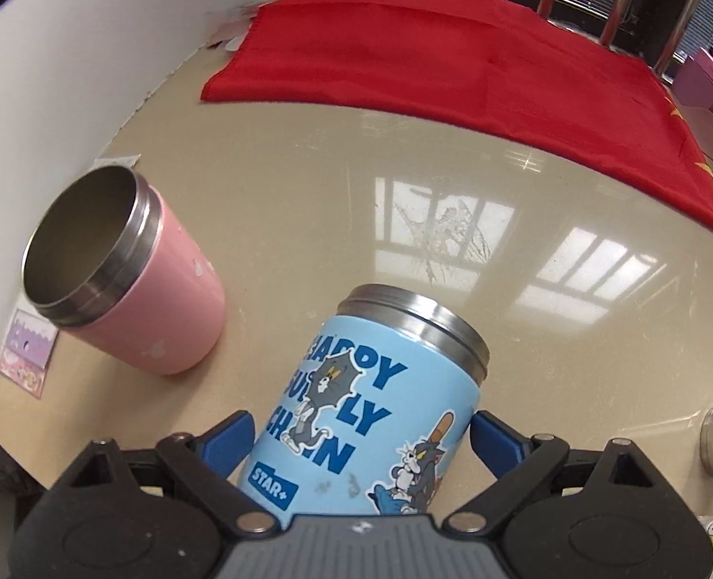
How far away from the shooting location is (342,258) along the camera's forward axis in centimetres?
23.8

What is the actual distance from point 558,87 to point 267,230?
1.171 feet

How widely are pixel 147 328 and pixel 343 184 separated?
0.177 metres

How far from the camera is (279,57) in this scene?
0.347m

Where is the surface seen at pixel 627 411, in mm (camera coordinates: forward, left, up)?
(183, -184, -77)

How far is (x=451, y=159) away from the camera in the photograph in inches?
10.94

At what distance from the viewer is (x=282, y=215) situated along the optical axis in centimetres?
25.7

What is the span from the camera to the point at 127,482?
0.058 m

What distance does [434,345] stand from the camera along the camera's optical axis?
0.112 m

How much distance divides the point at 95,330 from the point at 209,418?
9.5cm

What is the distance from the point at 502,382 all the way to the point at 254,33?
47.3cm

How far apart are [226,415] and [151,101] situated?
39.8 centimetres

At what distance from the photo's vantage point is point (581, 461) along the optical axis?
2.87 inches

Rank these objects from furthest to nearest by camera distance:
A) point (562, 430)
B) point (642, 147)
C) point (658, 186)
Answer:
point (642, 147) → point (658, 186) → point (562, 430)

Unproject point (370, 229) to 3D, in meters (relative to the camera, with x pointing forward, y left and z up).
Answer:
(0.248, -0.010, 0.041)

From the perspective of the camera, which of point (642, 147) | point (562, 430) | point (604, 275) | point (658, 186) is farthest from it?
point (642, 147)

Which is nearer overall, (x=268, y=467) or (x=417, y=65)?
(x=268, y=467)

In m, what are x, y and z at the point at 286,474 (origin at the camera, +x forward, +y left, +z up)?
(0.102, 0.023, -0.058)

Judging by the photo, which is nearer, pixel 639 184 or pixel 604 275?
pixel 604 275

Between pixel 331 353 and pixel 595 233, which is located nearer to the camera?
pixel 331 353

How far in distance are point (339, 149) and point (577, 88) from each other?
0.300 meters

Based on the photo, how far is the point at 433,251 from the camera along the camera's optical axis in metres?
0.239

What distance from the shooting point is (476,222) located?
24.9 centimetres
